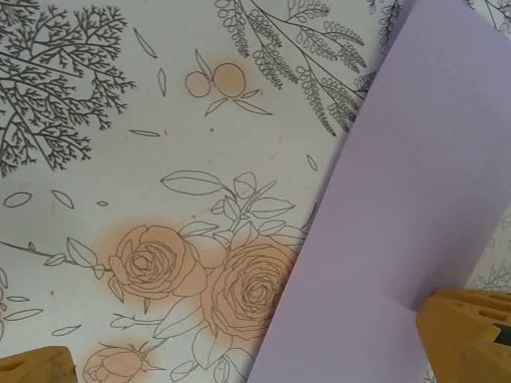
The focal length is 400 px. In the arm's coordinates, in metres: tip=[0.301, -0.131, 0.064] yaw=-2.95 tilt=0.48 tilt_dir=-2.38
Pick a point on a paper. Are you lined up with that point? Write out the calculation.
Paper: at (455, 118)
Where the gripper would land: (202, 286)
Gap right in the picture: about 0.117 m
Gap up in the picture: about 0.060 m
Picture right, in the arm's axes = (cos(yaw), sin(yaw)) = (cos(-2.95), sin(-2.95)) = (-0.982, -0.190)
Picture up, in the arm's axes = (-sin(yaw), cos(yaw)) = (0.190, -0.982)
Move = gap right * picture right + gap up * picture up = 0.117 * (-0.982, -0.190) + 0.060 * (0.190, -0.982) = (-0.103, -0.081) m
Target = tip + move = (0.301, -0.131) + (-0.103, -0.081) = (0.198, -0.212) m
Length of the move = sqrt((-0.103)^2 + (-0.081)^2) = 0.131 m
Lined up (within 0.02 m)? 0.131 >= 0.02, so no
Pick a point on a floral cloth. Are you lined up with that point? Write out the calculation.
Floral cloth: at (143, 128)
Where the gripper would land: (202, 286)
Gap right in the picture: about -0.017 m
Gap up in the picture: about 0.056 m
Picture right, in the arm's axes = (cos(yaw), sin(yaw)) = (cos(-2.95), sin(-2.95)) = (-0.982, -0.190)
Picture up, in the arm's axes = (-sin(yaw), cos(yaw)) = (0.190, -0.982)
Move = gap right * picture right + gap up * picture up = -0.017 * (-0.982, -0.190) + 0.056 * (0.190, -0.982) = (0.027, -0.052) m
Target = tip + move = (0.301, -0.131) + (0.027, -0.052) = (0.328, -0.183) m
Length of the move = sqrt(0.027^2 + (-0.052)^2) = 0.059 m
Lined up (within 0.02 m)? 0.059 >= 0.02, so no
